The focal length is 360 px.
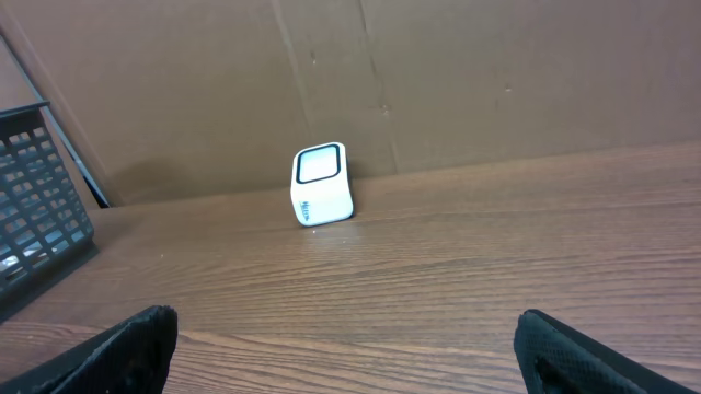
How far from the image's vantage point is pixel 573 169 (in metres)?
0.509

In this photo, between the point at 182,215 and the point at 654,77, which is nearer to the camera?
the point at 654,77

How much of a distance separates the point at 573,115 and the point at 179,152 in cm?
76.9

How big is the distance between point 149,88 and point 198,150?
6.26 inches

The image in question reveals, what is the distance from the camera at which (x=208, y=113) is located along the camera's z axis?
2.373 ft

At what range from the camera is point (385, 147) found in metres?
0.641

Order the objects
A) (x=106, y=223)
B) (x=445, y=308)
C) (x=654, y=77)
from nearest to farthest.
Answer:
(x=445, y=308)
(x=654, y=77)
(x=106, y=223)

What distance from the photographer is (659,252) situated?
33.0 cm

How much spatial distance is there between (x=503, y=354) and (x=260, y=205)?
515mm

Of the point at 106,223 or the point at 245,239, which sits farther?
the point at 106,223

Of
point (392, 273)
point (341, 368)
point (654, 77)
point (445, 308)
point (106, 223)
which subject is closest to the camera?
point (341, 368)

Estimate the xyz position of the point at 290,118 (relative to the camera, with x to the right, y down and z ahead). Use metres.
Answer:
(-0.107, -0.145, 0.672)

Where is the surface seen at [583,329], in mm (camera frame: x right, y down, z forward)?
(188, 107, 281)

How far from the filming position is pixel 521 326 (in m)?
0.092

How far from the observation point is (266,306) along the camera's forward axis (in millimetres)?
408

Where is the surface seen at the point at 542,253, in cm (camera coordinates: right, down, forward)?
(20.5, 6.1, 37.1)

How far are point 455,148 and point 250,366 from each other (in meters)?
0.455

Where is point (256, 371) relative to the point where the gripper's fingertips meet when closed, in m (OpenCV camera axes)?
(-0.083, 0.128, 0.232)

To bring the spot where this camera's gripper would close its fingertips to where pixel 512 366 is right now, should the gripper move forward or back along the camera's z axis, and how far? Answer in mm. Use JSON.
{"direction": "forward", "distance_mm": 174}

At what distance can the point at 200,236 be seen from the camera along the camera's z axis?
0.628 metres

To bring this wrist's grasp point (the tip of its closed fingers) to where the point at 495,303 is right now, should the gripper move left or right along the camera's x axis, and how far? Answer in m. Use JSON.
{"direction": "right", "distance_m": 0.137}

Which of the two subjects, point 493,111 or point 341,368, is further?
point 493,111

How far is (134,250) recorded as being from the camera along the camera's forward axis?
2.124 ft

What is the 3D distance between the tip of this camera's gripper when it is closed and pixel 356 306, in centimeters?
28.8

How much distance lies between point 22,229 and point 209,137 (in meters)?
0.345

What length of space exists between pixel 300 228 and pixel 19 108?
0.473 metres

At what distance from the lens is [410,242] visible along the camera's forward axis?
17.74 inches
